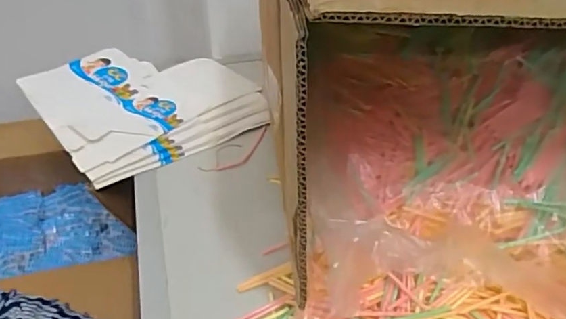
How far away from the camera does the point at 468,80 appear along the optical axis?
527 mm

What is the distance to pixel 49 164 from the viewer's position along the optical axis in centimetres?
82.1

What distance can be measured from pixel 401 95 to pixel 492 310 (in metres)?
0.230

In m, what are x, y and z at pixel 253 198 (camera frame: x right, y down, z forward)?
(-0.033, 0.045, 0.585)

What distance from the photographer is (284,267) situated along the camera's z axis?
492mm

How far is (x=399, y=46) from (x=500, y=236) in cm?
22.9

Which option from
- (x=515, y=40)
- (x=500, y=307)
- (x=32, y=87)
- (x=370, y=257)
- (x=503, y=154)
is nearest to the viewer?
(x=370, y=257)

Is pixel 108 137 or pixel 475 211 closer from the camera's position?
pixel 475 211

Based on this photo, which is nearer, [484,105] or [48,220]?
[484,105]

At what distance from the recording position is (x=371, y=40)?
0.545 meters

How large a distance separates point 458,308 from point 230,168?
1.012 feet

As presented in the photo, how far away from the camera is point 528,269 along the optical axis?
42.9cm

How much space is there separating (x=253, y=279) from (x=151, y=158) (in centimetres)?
22.6

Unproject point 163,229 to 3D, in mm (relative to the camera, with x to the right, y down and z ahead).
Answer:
(-130, 76, 560)

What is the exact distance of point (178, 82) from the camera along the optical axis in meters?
0.751

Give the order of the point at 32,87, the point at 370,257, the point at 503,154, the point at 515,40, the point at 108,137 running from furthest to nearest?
1. the point at 32,87
2. the point at 108,137
3. the point at 515,40
4. the point at 503,154
5. the point at 370,257

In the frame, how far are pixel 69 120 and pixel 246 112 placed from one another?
0.227 meters

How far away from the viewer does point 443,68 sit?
539 mm

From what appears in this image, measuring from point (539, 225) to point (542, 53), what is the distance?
0.210 meters

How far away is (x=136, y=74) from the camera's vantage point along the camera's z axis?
76.9 centimetres

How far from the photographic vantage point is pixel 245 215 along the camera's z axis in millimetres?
563

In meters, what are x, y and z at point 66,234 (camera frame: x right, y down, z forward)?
(-0.344, 0.119, 0.822)

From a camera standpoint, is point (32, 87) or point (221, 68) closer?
point (32, 87)
